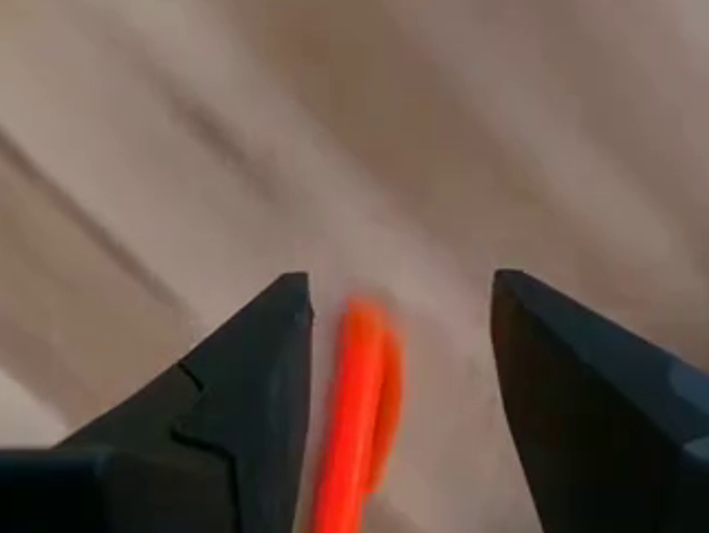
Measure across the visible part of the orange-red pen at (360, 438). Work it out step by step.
Real span ≈ 1.8 cm
Edges: (328, 433), (391, 443)
Span in pixels = sqrt((391 - 328)^2 + (443 - 433)^2) = 64 px
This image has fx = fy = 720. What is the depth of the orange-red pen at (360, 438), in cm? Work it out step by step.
Depth = focal length * real span / span in pixels = 720 * 1.8 / 64 = 20.2 cm
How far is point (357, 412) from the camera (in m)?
0.19
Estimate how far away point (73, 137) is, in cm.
17.0
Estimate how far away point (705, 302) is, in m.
0.20
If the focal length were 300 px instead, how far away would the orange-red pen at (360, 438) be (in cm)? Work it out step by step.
Depth = focal length * real span / span in pixels = 300 * 1.8 / 64 = 8.4 cm
